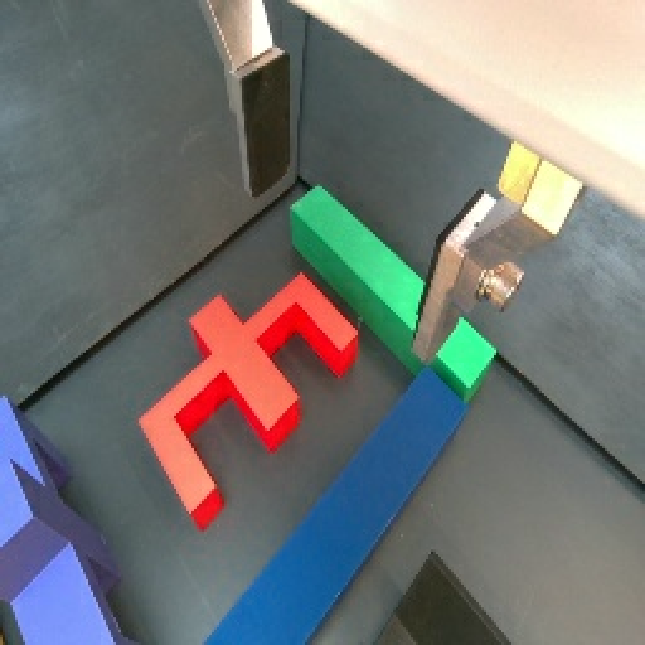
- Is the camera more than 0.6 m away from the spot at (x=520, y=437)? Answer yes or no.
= No
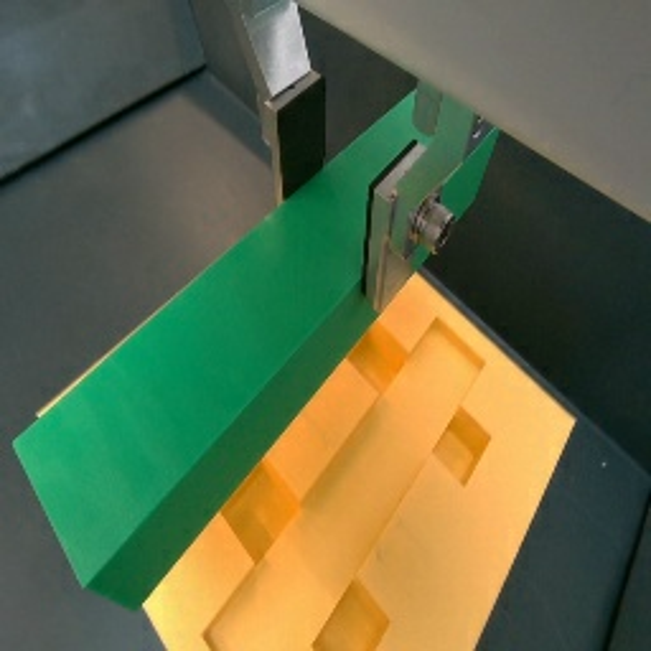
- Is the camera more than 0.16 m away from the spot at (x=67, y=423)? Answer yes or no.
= No
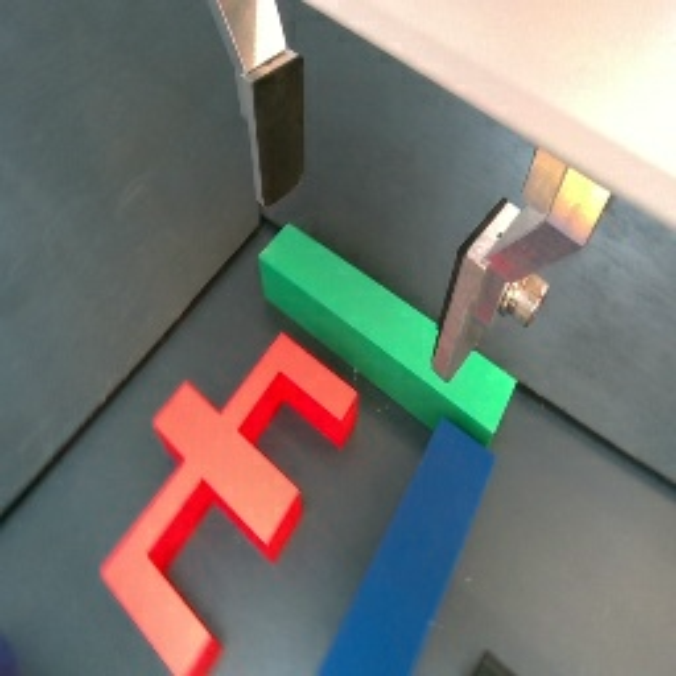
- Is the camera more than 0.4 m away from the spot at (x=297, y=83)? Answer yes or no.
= No
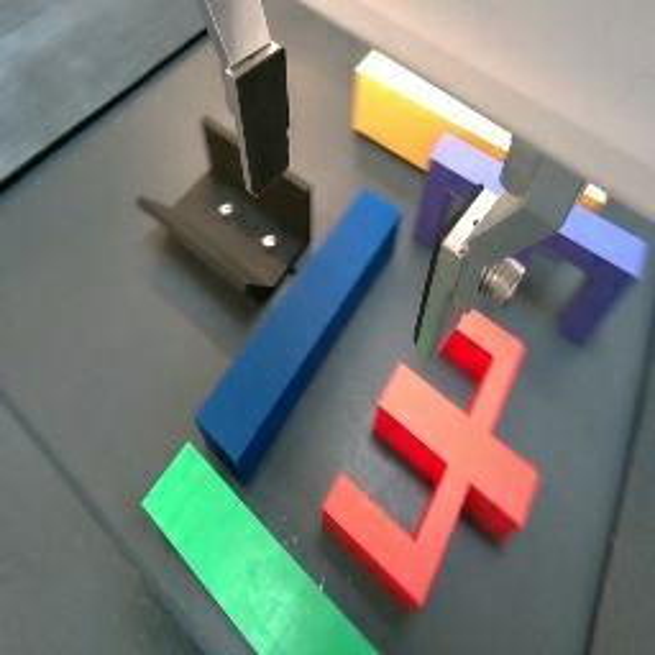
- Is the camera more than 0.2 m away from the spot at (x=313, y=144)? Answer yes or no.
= Yes
